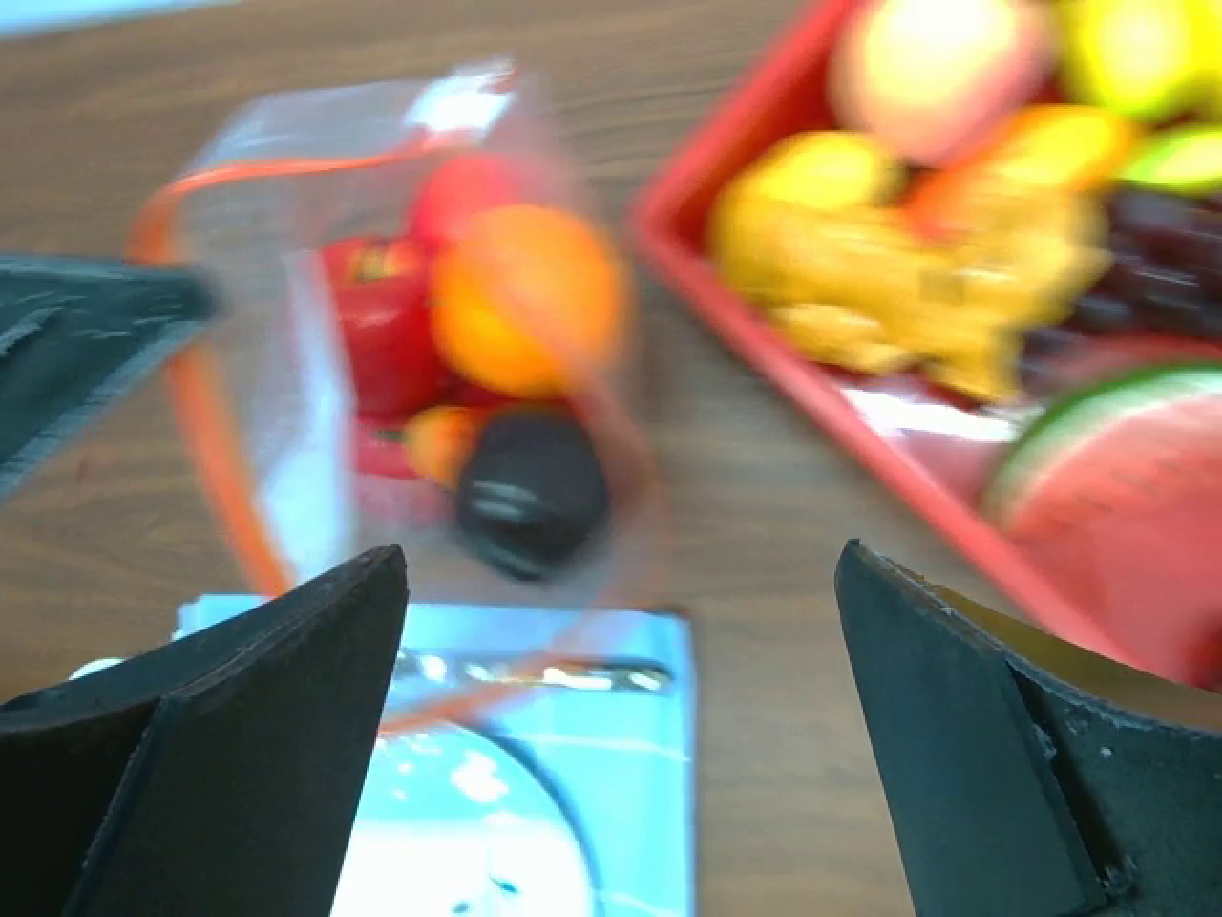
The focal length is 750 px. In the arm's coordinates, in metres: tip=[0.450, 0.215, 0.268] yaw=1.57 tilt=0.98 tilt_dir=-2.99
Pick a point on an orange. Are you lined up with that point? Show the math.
Orange: at (531, 285)
Where the gripper would land if it went straight down: (730, 547)
Error right in the picture ≈ -0.056 m
Error up in the picture ≈ 0.093 m
Picture right, in the arm's axes = (cos(yaw), sin(yaw)) = (cos(1.57), sin(1.57)) = (0.001, 1.000)
Picture up, in the arm's axes = (-sin(yaw), cos(yaw)) = (-1.000, 0.001)
Move = error right · picture right + error up · picture up = -0.056 · (0.001, 1.000) + 0.093 · (-1.000, 0.001) = (-0.093, -0.056) m
Target = tip + move = (0.450, 0.215) + (-0.093, -0.056) = (0.357, 0.159) m
Distance to move = √((-0.093)² + (-0.056)²) = 0.109 m
Lined up (within 0.02 m)? 0.109 ≥ 0.02, so no
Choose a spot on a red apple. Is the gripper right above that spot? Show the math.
Red apple: at (379, 277)
Where the gripper would land if it went straight down: (730, 547)
Error right in the picture ≈ -0.136 m
Error up in the picture ≈ 0.113 m
Picture right, in the arm's axes = (cos(yaw), sin(yaw)) = (cos(1.57), sin(1.57)) = (0.001, 1.000)
Picture up, in the arm's axes = (-sin(yaw), cos(yaw)) = (-1.000, 0.001)
Move = error right · picture right + error up · picture up = -0.136 · (0.001, 1.000) + 0.113 · (-1.000, 0.001) = (-0.113, -0.136) m
Target = tip + move = (0.450, 0.215) + (-0.113, -0.136) = (0.337, 0.079) m
Distance to move = √((-0.113)² + (-0.136)²) = 0.177 m
Lined up (within 0.02 m)? 0.177 ≥ 0.02, so no
